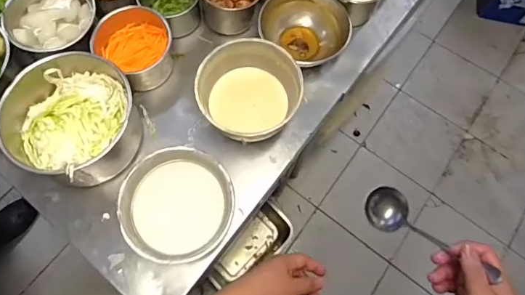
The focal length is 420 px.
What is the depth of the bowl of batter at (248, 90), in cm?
72.8
